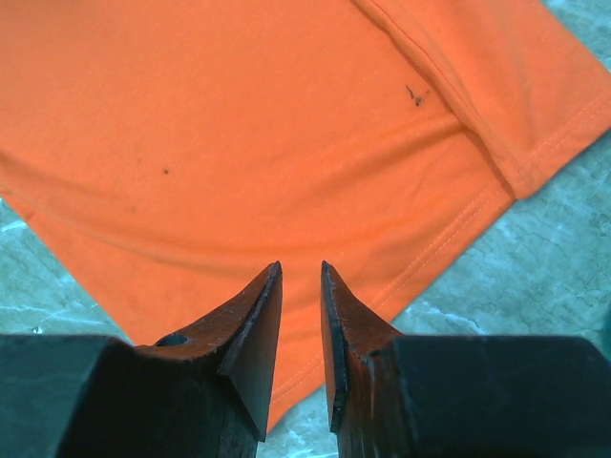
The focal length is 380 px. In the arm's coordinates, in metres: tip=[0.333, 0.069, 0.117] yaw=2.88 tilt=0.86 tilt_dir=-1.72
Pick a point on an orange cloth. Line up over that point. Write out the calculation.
Orange cloth: pixel (192, 143)
Spot straight below the gripper: (325, 250)
Offset right in the image ≈ -0.094 m
Offset up in the image ≈ 0.074 m
Image right, in the arm's axes = (cos(yaw), sin(yaw)) = (cos(2.88), sin(2.88)) = (-0.966, 0.259)
Image up, in the arm's axes = (-sin(yaw), cos(yaw)) = (-0.259, -0.966)
Move = offset right × image right + offset up × image up = -0.094 × (-0.966, 0.259) + 0.074 × (-0.259, -0.966) = (0.072, -0.096) m
Goal = tip + move = (0.333, 0.069) + (0.072, -0.096) = (0.405, -0.027) m
Length of the move = √(0.072² + (-0.096)²) = 0.120 m
Already lined up (within 0.02 m)? 0.120 ≥ 0.02, so no
